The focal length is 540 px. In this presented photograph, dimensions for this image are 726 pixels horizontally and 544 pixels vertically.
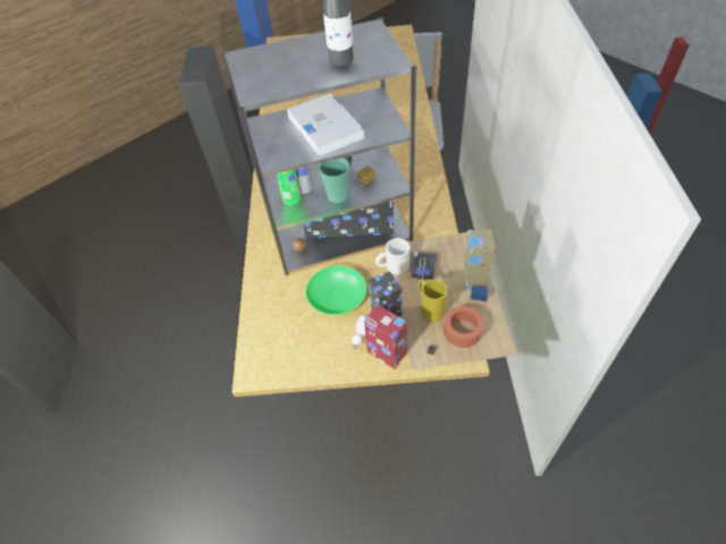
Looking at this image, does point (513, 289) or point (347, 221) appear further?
point (513, 289)

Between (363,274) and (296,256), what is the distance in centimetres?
22.8

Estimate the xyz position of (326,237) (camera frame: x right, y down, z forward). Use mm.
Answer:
(-122, -114, 1800)

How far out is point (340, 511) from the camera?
2173mm

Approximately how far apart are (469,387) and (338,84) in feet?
5.331

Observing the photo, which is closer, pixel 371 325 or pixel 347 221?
pixel 371 325

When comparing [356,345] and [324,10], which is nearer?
[324,10]

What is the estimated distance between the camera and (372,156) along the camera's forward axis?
1.725 metres

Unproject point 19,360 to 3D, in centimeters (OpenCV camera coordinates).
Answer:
(-143.8, 37.3, 228.3)

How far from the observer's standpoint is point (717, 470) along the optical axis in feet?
7.161

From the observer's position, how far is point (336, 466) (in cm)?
228.4

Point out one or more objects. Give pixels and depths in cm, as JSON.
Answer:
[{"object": "box", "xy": [478, 258], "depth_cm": 153.5}, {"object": "cup", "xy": [336, 184], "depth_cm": 153.8}, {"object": "mug", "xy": [429, 306], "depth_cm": 153.1}]

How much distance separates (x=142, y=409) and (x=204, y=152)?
121.4cm

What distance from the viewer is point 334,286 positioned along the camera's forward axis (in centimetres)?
168.7

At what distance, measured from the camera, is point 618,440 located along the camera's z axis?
228.1cm

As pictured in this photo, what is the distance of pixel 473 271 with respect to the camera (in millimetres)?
1580

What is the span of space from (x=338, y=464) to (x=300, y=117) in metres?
1.469

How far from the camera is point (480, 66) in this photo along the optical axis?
8.489ft
